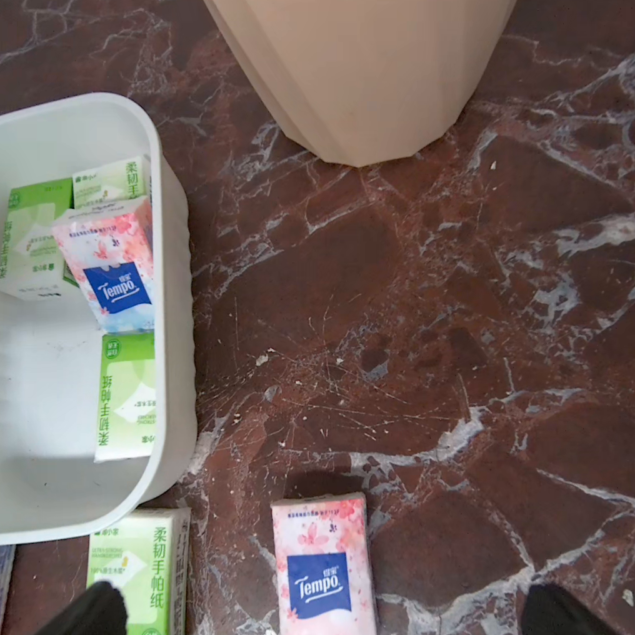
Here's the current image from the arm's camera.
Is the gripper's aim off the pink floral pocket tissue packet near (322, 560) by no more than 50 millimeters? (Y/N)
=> N
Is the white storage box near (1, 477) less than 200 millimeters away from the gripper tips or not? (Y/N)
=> N
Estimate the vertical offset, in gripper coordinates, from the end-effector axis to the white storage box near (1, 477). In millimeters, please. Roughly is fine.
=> down by 105
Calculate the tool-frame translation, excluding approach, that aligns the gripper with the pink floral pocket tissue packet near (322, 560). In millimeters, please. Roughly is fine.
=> left by 2 / down by 104
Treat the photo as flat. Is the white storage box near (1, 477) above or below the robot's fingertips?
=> above
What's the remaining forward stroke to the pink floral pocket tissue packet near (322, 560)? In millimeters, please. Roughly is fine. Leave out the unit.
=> 95
